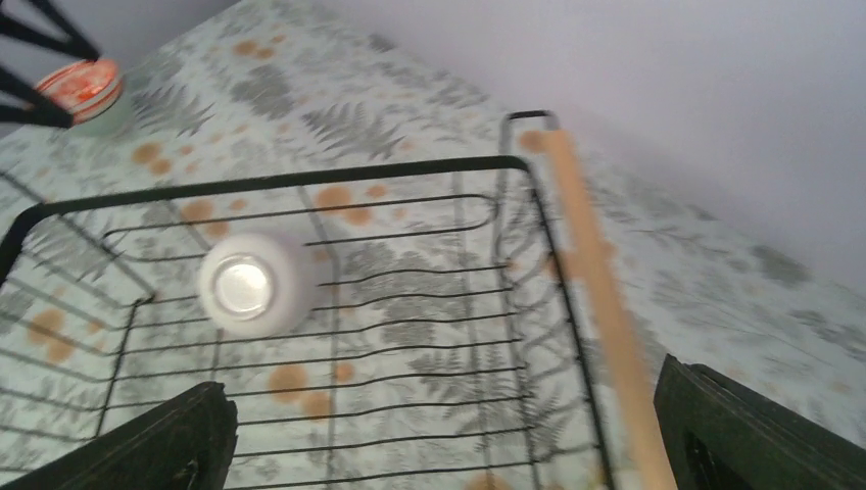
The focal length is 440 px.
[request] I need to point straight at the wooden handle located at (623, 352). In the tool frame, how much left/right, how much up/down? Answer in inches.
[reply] Go 3.7 inches to the right and 3.0 inches down.
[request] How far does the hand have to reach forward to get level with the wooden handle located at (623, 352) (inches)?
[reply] 4.5 inches in the pointing direction.
